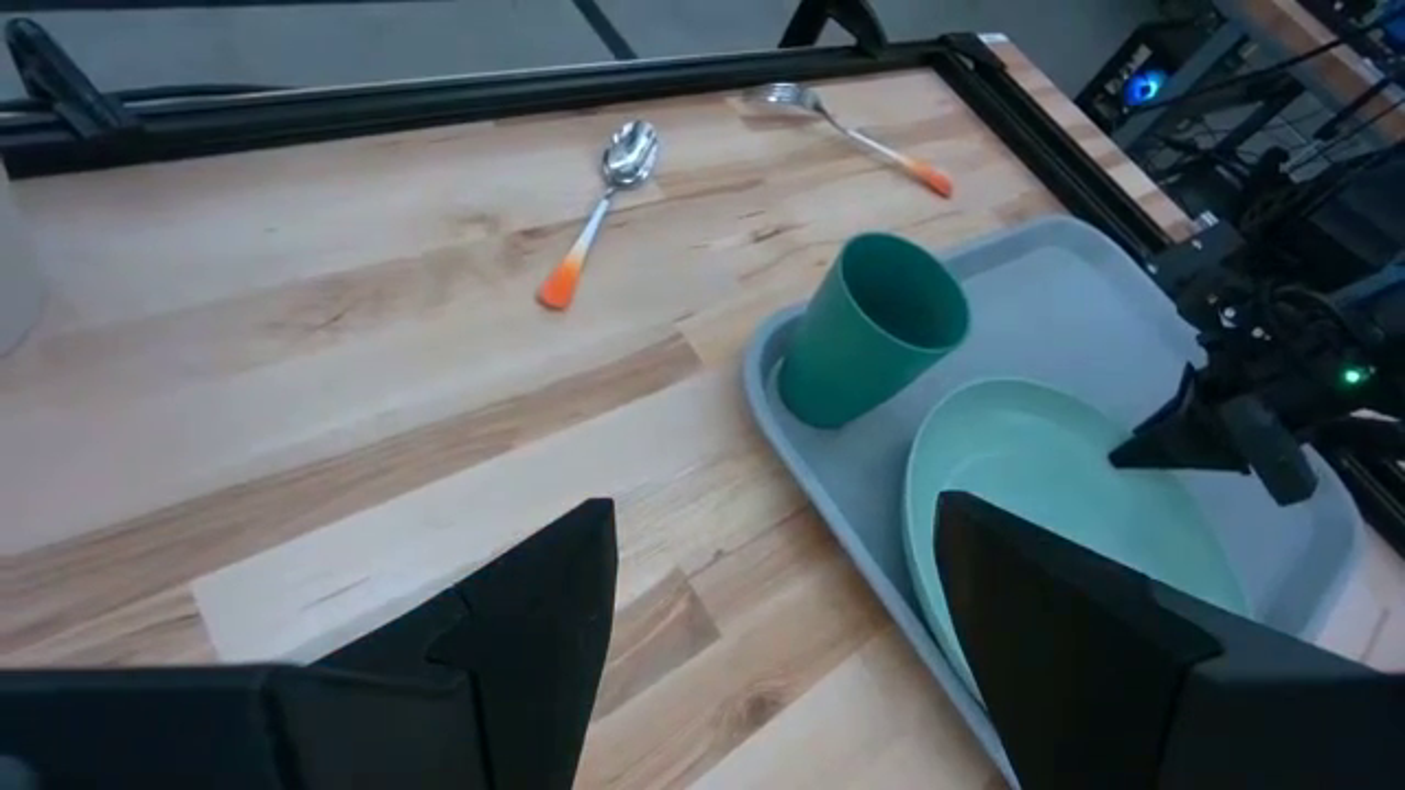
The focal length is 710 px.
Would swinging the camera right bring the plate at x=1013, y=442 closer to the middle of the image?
yes
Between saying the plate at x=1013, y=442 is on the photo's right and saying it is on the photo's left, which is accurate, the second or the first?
the first
